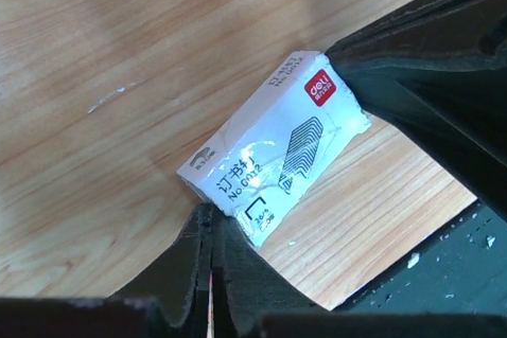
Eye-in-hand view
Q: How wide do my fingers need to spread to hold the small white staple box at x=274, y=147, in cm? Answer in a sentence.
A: The small white staple box at x=274, y=147 is approximately 3.2 centimetres in width.
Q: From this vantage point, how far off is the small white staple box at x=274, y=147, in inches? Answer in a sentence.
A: Seen from the camera, the small white staple box at x=274, y=147 lies at a depth of 5.3 inches.
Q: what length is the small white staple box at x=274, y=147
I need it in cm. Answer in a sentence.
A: Lengthwise, the small white staple box at x=274, y=147 comes in at around 5.3 centimetres.
